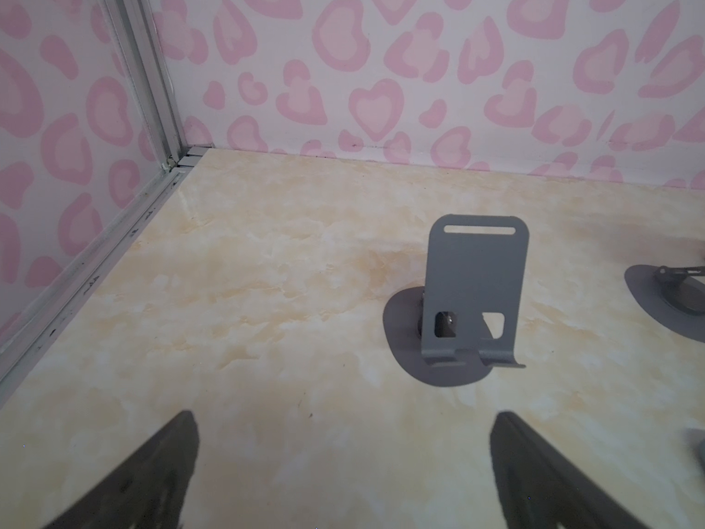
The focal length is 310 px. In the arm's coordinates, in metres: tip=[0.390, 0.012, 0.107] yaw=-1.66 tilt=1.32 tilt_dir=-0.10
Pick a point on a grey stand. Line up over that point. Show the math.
Grey stand: pixel (473, 292)
Where the gripper would land: (332, 509)
Offset right in the image ≈ 0.076 m
Offset up in the image ≈ 0.082 m
Image right, in the arm's axes = (cos(yaw), sin(yaw)) = (cos(-1.66), sin(-1.66)) = (-0.089, -0.996)
Image up, in the arm's axes = (-sin(yaw), cos(yaw)) = (0.996, -0.089)
Move = offset right · image right + offset up · image up = 0.076 · (-0.089, -0.996) + 0.082 · (0.996, -0.089) = (0.075, -0.083) m
Target = tip + move = (0.390, 0.012) + (0.075, -0.083) = (0.465, -0.071) m
Distance to move = √(0.075² + (-0.083)²) = 0.112 m
Lined up before the move (within 0.02 m)? 0.112 ≥ 0.02, so no
